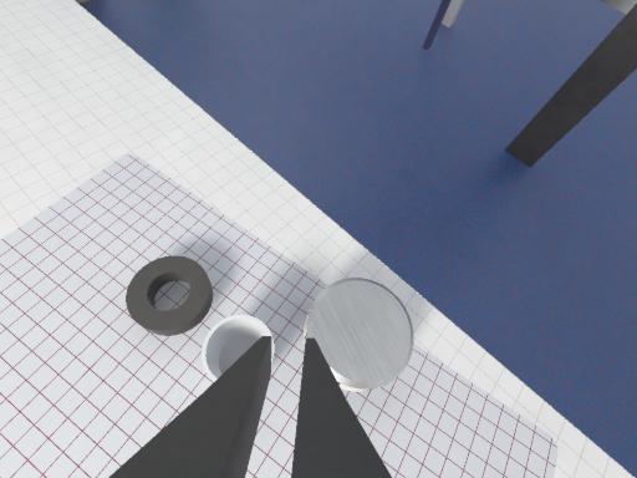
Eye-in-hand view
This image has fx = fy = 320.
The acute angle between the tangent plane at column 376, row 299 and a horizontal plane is 0°.
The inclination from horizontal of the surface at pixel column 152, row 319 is 0°.
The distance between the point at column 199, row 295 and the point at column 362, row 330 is 13.1 centimeters.
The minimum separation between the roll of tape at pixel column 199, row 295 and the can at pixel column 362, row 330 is 8.1 centimeters.
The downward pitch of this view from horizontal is 60°.
